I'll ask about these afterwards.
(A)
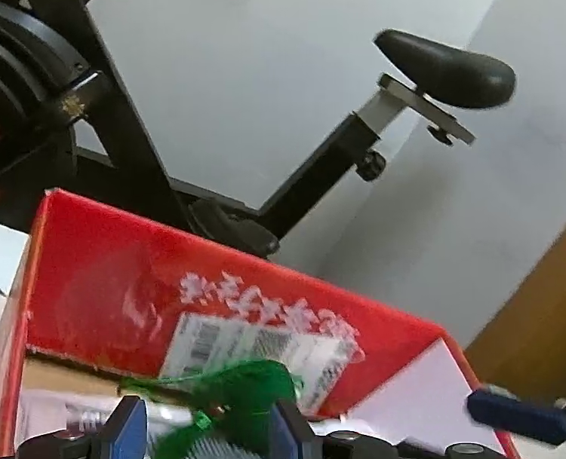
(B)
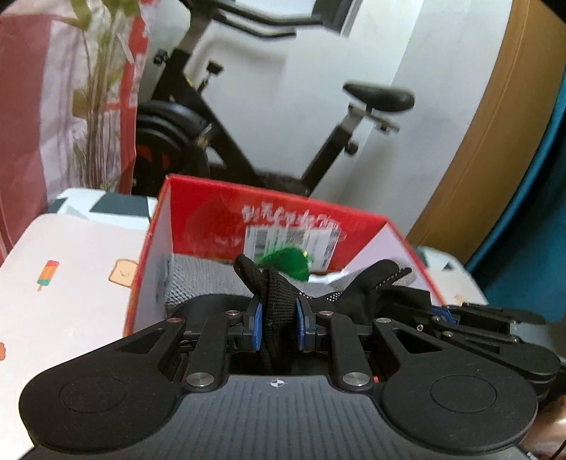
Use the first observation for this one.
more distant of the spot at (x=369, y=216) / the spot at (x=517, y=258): The spot at (x=369, y=216).
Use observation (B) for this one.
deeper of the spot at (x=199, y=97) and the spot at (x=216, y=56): The spot at (x=216, y=56).
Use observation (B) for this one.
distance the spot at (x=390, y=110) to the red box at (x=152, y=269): 81.6 cm.
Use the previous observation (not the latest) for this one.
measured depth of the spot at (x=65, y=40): 77.0 cm.
